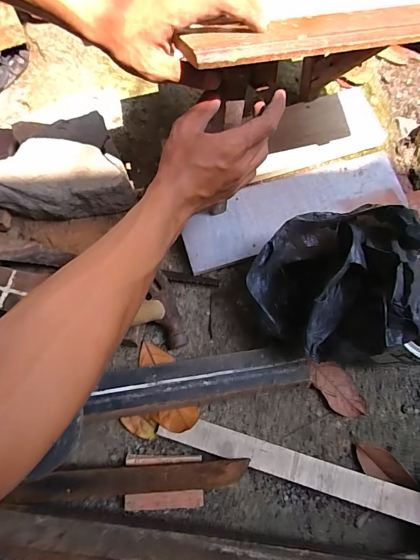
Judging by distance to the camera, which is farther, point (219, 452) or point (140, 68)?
point (219, 452)

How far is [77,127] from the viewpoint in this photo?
0.528m

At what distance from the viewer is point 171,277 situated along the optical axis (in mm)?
539

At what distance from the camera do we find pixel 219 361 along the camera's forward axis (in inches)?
18.79

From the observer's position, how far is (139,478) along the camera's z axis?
43.3 cm

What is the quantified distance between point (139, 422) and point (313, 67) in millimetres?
592

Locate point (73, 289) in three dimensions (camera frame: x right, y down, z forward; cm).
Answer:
(-9.0, 0.6, 23.3)

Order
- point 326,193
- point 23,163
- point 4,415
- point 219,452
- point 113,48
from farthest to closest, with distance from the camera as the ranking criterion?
point 326,193, point 23,163, point 219,452, point 113,48, point 4,415

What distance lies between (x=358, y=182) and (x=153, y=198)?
15.51 inches

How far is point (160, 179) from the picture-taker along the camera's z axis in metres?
0.333

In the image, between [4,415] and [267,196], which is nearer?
[4,415]

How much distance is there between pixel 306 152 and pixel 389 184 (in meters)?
0.143

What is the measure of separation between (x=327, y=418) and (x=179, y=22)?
494 millimetres

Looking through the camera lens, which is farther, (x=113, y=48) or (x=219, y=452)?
(x=219, y=452)

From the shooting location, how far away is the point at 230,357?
0.480 m

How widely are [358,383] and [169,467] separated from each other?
28.4 cm

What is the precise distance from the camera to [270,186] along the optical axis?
57.2cm

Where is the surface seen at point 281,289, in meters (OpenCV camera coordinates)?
(0.109, 0.015, 0.544)

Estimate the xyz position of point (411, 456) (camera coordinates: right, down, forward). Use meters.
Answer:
(0.274, 0.240, 0.481)

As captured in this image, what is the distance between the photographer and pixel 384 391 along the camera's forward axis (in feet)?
1.665

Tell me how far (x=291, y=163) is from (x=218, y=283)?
0.235m

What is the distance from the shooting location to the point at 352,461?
18.90 inches

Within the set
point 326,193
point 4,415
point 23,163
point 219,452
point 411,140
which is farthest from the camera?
point 411,140
